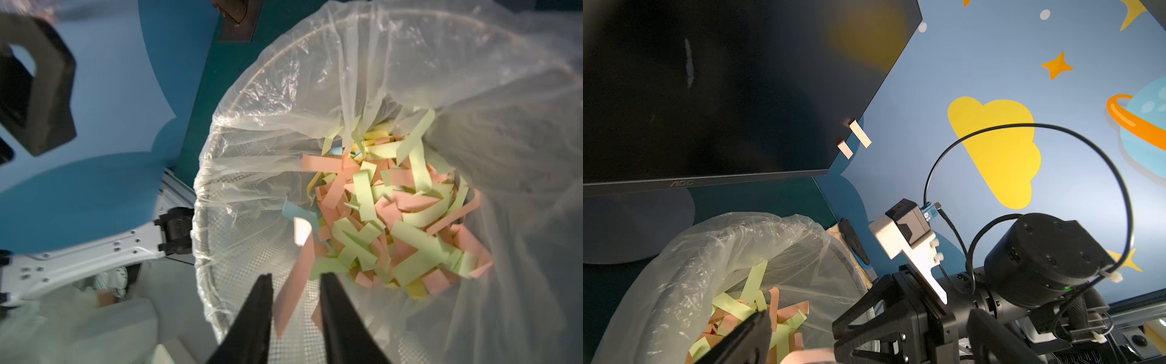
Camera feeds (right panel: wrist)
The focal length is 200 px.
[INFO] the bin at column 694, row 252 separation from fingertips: 16.3cm
